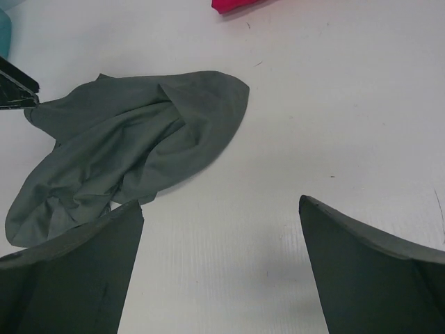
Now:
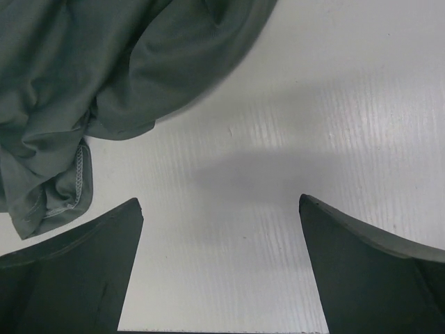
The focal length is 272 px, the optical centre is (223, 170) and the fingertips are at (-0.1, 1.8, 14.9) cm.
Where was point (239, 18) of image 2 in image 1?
[205, 143]
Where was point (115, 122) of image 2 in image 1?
[130, 192]
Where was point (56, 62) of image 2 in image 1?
[107, 156]
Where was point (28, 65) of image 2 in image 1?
[91, 156]
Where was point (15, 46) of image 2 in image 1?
[89, 145]
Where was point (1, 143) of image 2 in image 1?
[60, 199]
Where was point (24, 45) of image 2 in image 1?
[93, 146]
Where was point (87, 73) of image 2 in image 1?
[121, 162]
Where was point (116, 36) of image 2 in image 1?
[141, 146]
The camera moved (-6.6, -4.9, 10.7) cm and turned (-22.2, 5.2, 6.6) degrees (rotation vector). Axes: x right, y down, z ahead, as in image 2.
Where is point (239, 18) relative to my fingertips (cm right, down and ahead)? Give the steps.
Match in image 1: (205, 143)
Lens distortion: small
With the camera's turn undone = (205, 143) rotated by (22.2, -5.2, -6.6) degrees = (166, 30)
Parallax in x = 166 - 239 = -73 px
Pixels from centre = 166 - 223 = -57 px
Depth = (focal length · move right - pixels from centre · move ahead) / parallax = (272 · (-6.6) - (-57) · 10.7) / (-73) = (-1795.2 - (-609.9)) / (-73) = -1185.3 / (-73) = 16.2 cm
Right of the camera = (x - centre x) · depth / focal length = (239 - 223) · 16.2 / 272 = 1.0 cm
Down from the camera = (y - centre y) · depth / focal length = (18 - 170) · 16.2 / 272 = -9.1 cm
From the fingertips = (right, down, depth) - fingertips = (1.0, -9.1, 16.2) - (-0.1, 1.8, 14.9) = (1.1, -10.9, 1.3) cm
Is that point where the fingertips would close? no
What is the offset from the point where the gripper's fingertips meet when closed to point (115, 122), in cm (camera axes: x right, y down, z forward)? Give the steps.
Match in image 1: (130, 192)
Lens distortion: small
With the camera's turn undone = (130, 192) rotated by (22.2, -5.2, -6.6) degrees = (94, 96)
Parallax in y = 96 - 122 = -26 px
Pixels from centre = 96 - 170 = -74 px
Depth = (focal length · move down - pixels from centre · move ahead) / parallax = (272 · (-4.9) - (-74) · 10.7) / (-26) = (-1332.8 - (-791.8)) / (-26) = -541 / (-26) = 20.8 cm
Right of the camera = (x - centre x) · depth / focal length = (115 - 223) · 20.8 / 272 = -8.3 cm
Down from the camera = (y - centre y) · depth / focal length = (122 - 170) · 20.8 / 272 = -3.7 cm
From the fingertips = (right, down, depth) - fingertips = (-8.3, -3.7, 20.8) - (-0.1, 1.8, 14.9) = (-8.2, -5.5, 5.9) cm
Is that point where the fingertips would close? no
